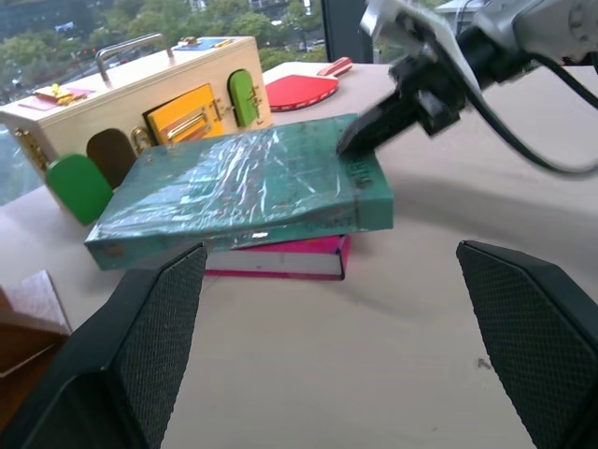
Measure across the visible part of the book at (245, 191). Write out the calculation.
Real size ≈ 22.5 cm
Endpoints: (102, 215), (381, 169)
Size in pixels = √((381 − 102)² + (215 − 169)²) = 283 px
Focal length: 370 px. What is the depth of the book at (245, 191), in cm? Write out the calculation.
Depth = focal length × real size / size in pixels = 370 × 22.5 / 283 = 29.4 cm
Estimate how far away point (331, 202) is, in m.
0.258
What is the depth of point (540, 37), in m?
0.246
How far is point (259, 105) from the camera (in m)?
0.507
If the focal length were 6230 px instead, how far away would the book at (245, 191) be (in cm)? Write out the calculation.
Depth = focal length × real size / size in pixels = 6230 × 22.5 / 283 = 495.3 cm
